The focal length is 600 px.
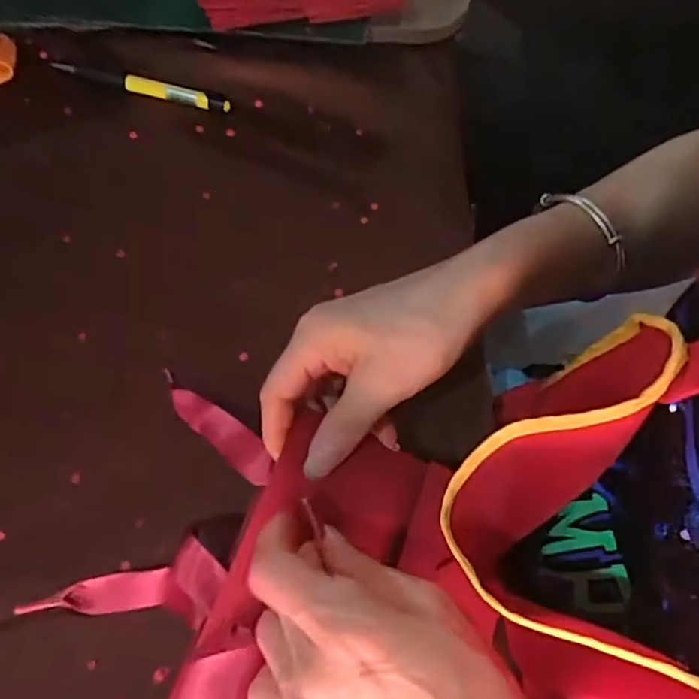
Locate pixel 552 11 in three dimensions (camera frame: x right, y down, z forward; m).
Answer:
(0.164, -0.273, 0.487)

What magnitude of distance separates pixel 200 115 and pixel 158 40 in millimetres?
67

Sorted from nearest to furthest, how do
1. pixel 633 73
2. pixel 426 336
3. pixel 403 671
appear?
pixel 403 671, pixel 426 336, pixel 633 73

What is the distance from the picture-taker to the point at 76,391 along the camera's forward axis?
347mm

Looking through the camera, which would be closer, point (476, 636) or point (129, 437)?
point (476, 636)

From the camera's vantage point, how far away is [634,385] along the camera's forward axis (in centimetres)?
23.1

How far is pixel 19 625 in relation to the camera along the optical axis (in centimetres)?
30.2

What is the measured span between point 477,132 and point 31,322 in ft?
1.474

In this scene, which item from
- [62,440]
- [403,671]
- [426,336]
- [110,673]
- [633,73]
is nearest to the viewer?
[403,671]

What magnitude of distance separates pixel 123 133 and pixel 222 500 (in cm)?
25.8

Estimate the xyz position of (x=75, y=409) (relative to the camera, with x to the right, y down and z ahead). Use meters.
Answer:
(-0.156, 0.034, 0.343)

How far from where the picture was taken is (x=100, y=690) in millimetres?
289

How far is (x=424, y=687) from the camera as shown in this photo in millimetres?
194

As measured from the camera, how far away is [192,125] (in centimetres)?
41.5

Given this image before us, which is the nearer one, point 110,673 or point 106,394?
point 110,673

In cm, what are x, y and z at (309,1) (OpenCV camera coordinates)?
(-2.8, -24.0, 41.6)

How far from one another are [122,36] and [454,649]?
44.5 centimetres

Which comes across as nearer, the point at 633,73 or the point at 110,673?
the point at 110,673

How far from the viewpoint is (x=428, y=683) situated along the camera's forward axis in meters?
0.195

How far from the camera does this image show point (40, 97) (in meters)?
0.415

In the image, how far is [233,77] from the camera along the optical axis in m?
0.425

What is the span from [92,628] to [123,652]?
0.78 inches

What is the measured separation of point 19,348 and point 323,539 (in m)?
0.224
